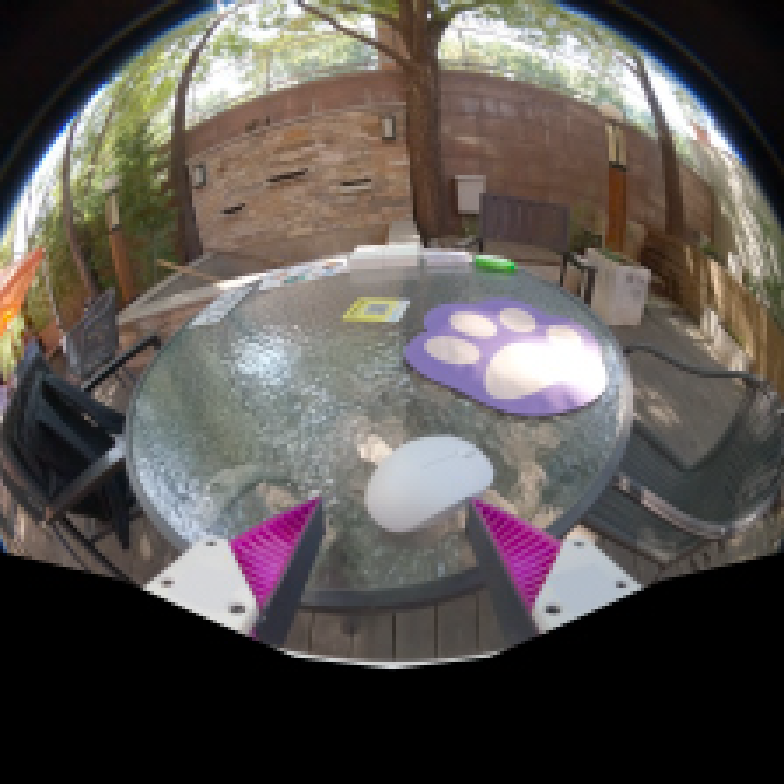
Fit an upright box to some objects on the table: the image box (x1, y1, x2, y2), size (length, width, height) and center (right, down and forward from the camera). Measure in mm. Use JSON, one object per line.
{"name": "white computer mouse", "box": [364, 438, 494, 532], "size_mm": [92, 54, 32], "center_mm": [26, 67, 215]}

